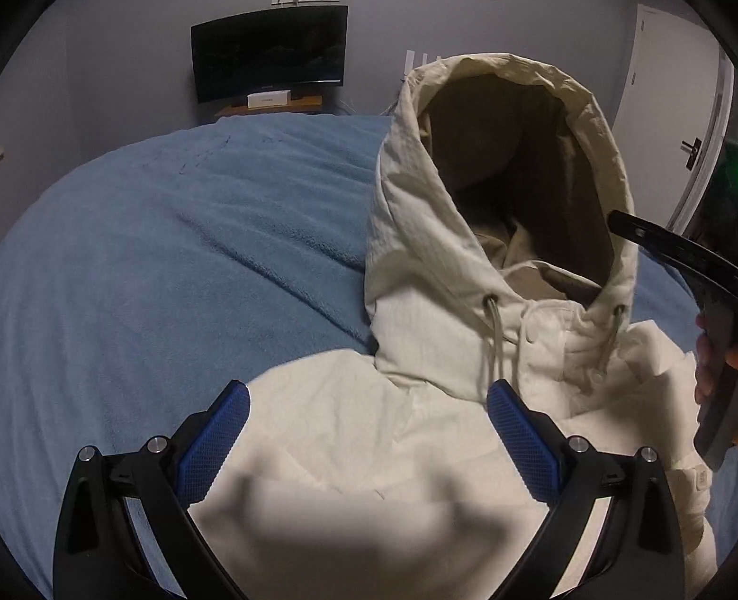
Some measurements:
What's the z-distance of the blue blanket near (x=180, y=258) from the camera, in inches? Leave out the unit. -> 10.7
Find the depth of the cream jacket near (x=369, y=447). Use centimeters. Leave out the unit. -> 16.7
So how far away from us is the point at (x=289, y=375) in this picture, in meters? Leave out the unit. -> 0.194
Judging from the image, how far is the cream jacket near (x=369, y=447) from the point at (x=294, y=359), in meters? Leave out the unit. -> 0.096
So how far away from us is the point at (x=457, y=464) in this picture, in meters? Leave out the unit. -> 0.164
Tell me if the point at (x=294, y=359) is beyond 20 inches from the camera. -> no
